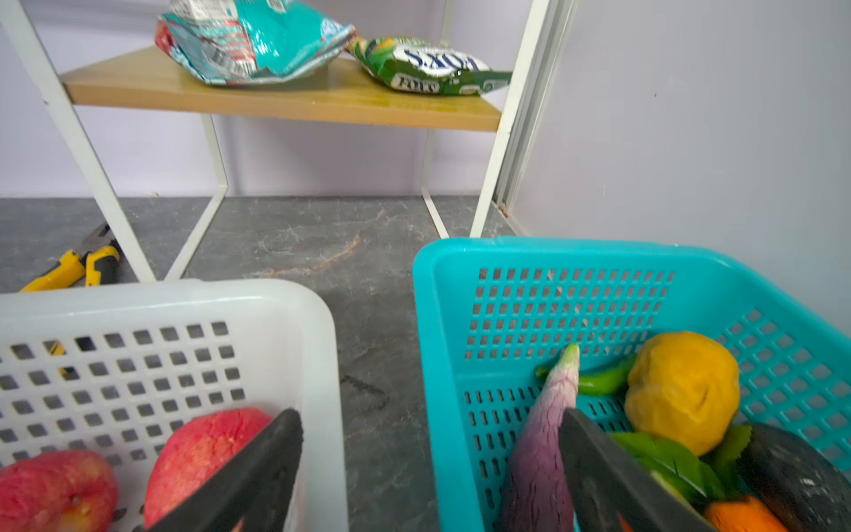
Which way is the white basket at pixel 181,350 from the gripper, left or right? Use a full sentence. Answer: Horizontally, the white basket at pixel 181,350 is offset from the gripper to the left.
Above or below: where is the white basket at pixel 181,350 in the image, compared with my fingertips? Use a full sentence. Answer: The white basket at pixel 181,350 appears above the fingertips in the image.
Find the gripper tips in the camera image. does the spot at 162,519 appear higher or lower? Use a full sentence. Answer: In the camera image, the spot at 162,519 appears lower than the gripper tips.
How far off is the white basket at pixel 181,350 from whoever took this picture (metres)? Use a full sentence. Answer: In this image, the depth of the white basket at pixel 181,350 is roughly 0.142 meters.
